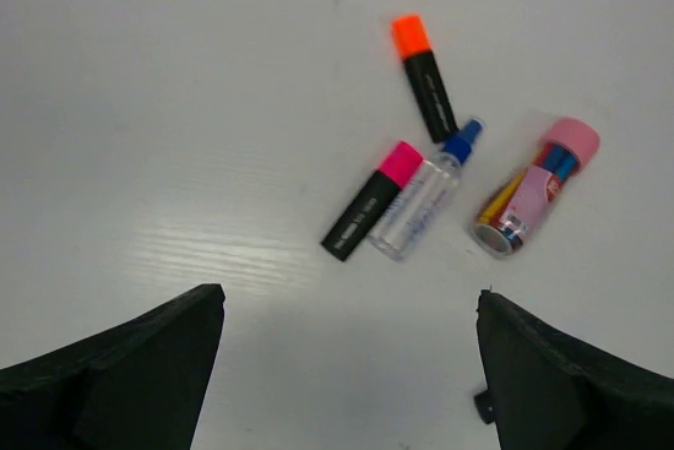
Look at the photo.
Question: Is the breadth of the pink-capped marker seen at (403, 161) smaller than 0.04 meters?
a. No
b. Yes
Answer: b. Yes

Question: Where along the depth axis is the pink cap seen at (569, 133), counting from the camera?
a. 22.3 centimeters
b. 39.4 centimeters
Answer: b. 39.4 centimeters

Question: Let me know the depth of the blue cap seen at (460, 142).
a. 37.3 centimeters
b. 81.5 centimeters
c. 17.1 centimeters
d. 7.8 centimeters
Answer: a. 37.3 centimeters

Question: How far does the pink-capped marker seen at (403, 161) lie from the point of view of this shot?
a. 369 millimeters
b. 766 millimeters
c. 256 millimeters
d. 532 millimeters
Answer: a. 369 millimeters

